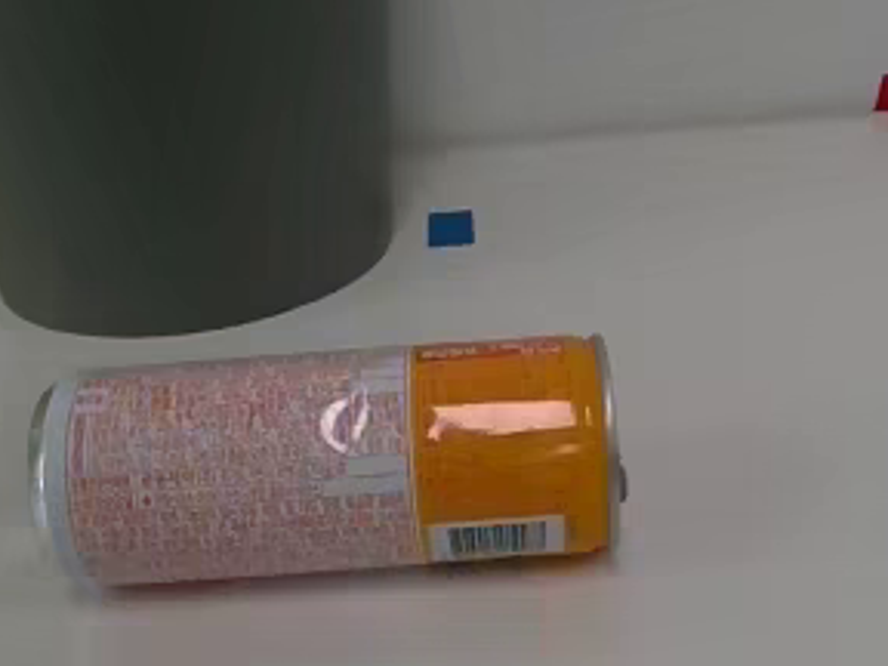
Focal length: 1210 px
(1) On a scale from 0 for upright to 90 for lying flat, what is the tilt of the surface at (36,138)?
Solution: 7 deg.
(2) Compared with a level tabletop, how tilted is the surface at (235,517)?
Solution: 83 deg.
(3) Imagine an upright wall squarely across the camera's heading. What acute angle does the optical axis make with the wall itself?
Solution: 64 deg.
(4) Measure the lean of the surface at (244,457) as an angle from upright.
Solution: 39 deg.
